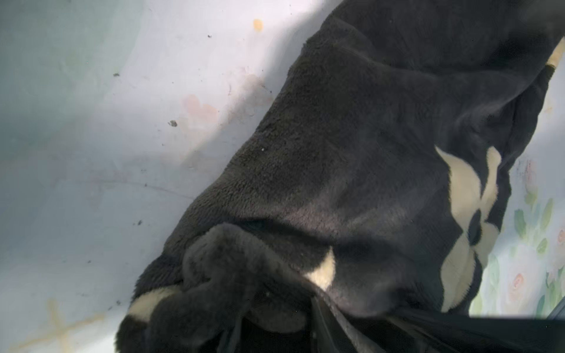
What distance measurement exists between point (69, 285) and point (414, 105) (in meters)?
0.202

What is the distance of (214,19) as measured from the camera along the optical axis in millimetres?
105

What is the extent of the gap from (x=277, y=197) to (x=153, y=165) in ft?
0.212

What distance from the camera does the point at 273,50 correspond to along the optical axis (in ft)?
0.383

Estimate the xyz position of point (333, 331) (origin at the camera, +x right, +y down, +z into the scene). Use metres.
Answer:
(0.019, 0.049, 0.069)

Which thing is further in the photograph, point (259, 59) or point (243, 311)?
point (259, 59)

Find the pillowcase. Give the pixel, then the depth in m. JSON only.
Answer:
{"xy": [352, 153], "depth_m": 0.102}

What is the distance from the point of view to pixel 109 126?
0.301ft

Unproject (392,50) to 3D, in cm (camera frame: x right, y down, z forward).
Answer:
(6.8, -7.4, 11.8)

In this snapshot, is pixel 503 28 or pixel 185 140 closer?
pixel 185 140

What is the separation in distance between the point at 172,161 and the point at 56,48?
61mm

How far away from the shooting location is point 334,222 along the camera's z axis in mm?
102

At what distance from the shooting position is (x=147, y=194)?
0.100 metres

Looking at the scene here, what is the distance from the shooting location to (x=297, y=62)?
4.23 inches

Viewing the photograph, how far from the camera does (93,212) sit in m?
0.092

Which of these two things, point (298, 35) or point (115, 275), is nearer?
point (115, 275)

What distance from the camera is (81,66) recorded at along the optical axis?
0.285 ft
